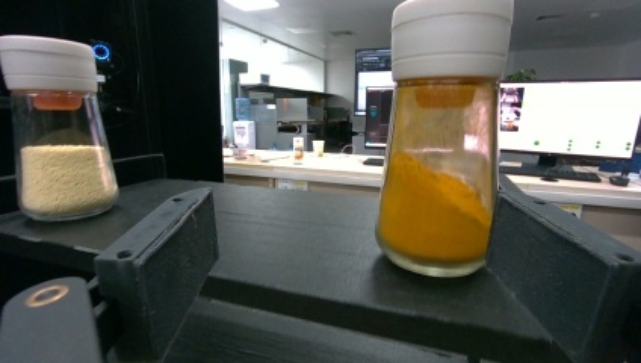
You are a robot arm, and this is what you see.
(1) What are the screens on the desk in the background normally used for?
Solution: Displaying a computer's output.
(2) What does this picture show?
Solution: Two white-capped glass jars, one holding pale yellow granules and one holding orange-yellow powder, stand on a dark surface near a gripper's jaws, with an office in the background.
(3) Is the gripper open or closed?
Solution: The gripper is open.
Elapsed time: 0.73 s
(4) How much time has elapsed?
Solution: 0.73 s have elapsed.
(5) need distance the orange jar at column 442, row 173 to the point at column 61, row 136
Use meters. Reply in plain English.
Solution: The point at column 61, row 136 lies at a distance from the orange jar at column 442, row 173 of about 0.25 meters.
